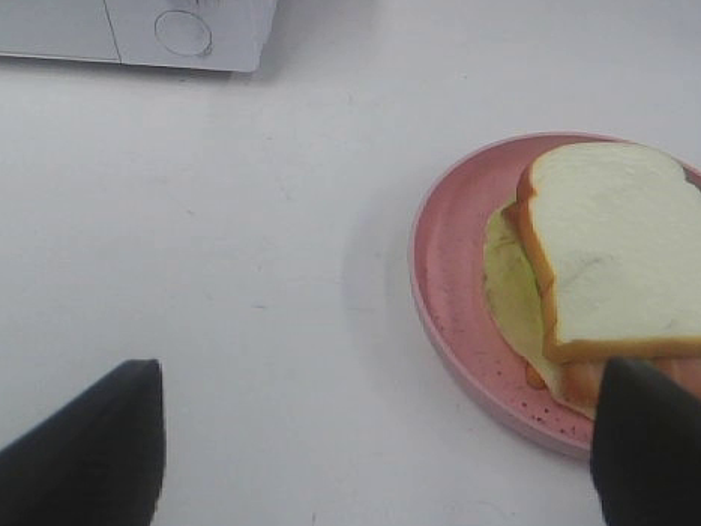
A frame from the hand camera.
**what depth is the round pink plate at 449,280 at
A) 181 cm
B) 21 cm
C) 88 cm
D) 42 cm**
D)

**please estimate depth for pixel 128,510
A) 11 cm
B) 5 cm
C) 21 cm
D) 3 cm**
A)

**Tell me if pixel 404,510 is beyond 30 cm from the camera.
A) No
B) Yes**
B)

